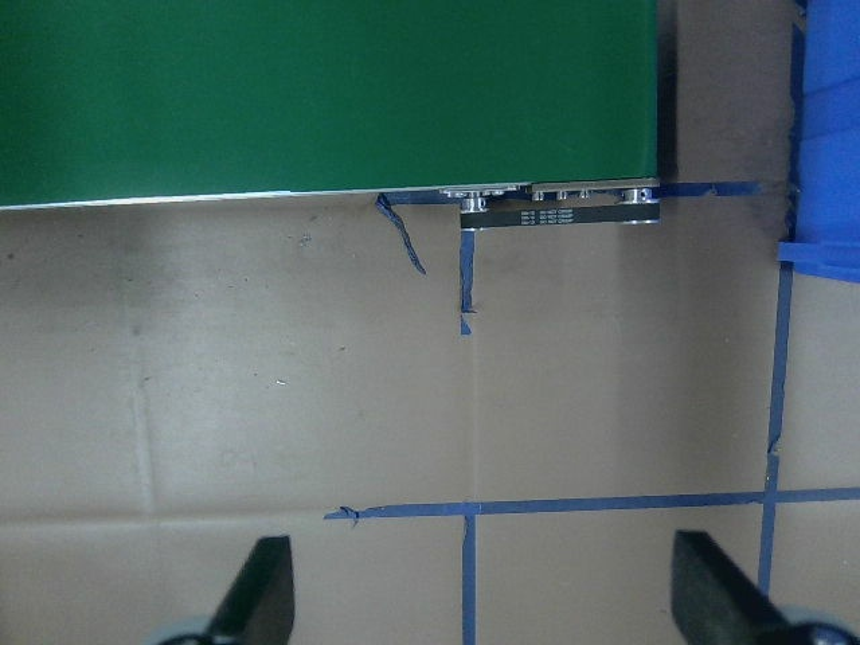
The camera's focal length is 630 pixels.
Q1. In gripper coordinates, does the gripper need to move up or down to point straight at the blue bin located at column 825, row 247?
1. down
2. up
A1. 2

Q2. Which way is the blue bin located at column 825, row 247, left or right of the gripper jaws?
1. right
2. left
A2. 1

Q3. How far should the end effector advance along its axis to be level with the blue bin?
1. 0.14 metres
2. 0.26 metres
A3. 2

